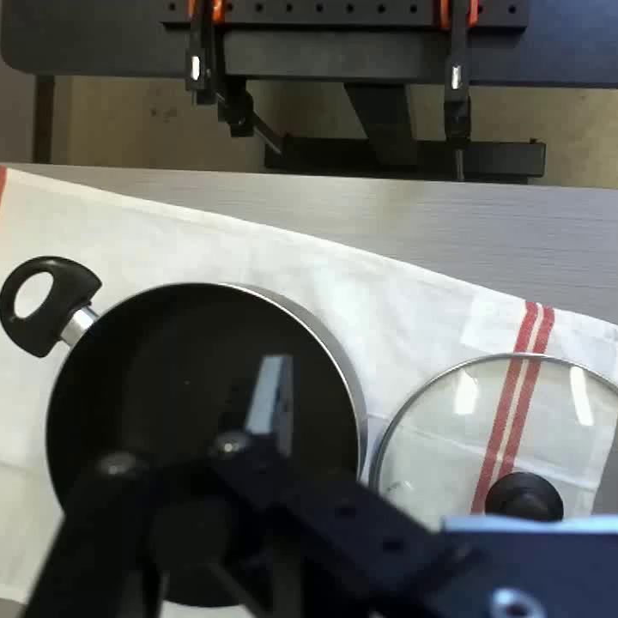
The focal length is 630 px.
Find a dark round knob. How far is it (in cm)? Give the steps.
Location: (523, 496)
Opposite edges: (490, 490), (561, 501)
Span in pixels = √((561 − 490)² + (501 − 490)²) = 72 px
Physical span ≈ 5.5 cm
Distance from the camera = focal length × physical span / span in pixels = 630 × 5.5 / 72 = 48.1 cm
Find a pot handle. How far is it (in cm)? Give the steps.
Location: (34, 331)
Opposite edges: (14, 341), (80, 264)
Span in pixels = √((80 − 14)² + (341 − 264)²) = 101 px
Physical span ≈ 7.9 cm
Distance from the camera = focal length × physical span / span in pixels = 630 × 7.9 / 101 = 49.3 cm
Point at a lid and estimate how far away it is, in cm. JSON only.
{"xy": [507, 443], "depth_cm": 53.6}
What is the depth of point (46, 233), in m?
0.597
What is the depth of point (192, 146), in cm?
148.4
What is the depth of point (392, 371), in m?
0.549
